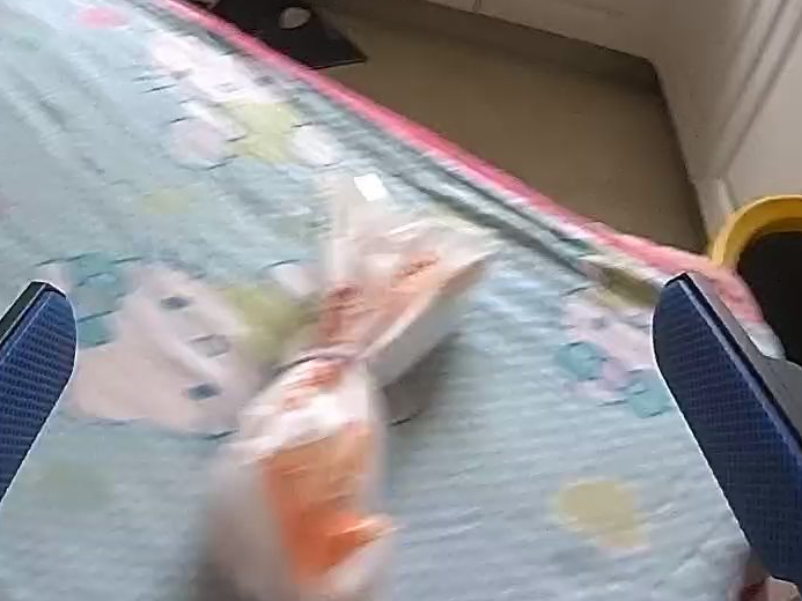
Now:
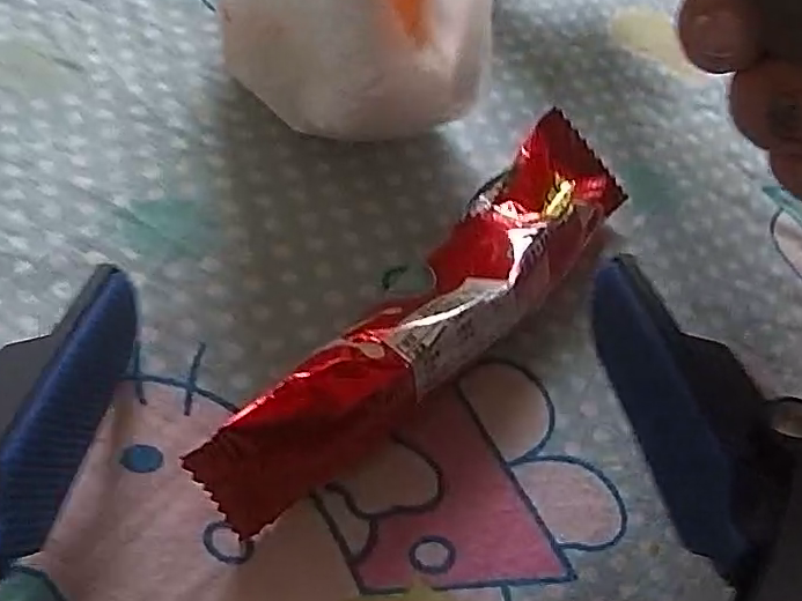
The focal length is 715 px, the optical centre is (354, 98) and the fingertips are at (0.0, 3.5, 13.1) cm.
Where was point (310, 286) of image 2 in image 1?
out of view
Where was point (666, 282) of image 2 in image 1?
out of view
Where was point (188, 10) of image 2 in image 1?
[199, 457]
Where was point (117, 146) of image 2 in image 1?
[122, 563]
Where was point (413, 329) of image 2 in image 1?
out of view
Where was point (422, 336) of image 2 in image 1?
out of view
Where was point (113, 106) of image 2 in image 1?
[125, 531]
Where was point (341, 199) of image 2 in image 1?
out of view
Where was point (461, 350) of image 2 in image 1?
out of view
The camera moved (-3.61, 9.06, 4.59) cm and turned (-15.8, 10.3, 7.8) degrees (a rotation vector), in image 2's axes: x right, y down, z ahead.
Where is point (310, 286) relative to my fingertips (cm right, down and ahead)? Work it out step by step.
Same point in image 1: out of view, so can't triangulate
Depth ≈ 13.6 cm
Right of the camera = (x − centre x) × depth / focal length = (310 − 354) × 13.6 / 715 = -0.8 cm
Down from the camera = (y − centre y) × depth / focal length = (286 − 98) × 13.6 / 715 = 3.6 cm
Offset = (right, down, depth) − fingertips = (-0.8, 3.6, 13.6) − (0.0, 3.5, 13.1) = (-0.8, 0.1, 0.5) cm
Would closing now pinch that exact spot? yes
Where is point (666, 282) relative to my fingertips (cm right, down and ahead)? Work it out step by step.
Same point in image 1: out of view, so can't triangulate
Depth ≈ 15.1 cm
Right of the camera ≈ 7.3 cm
Down from the camera ≈ 4.3 cm
Offset = (right, down, depth) − fingertips = (7.3, 4.3, 15.1) − (0.0, 3.5, 13.1) = (7.3, 0.8, 2.0) cm
Would closing now pinch that exact spot? no
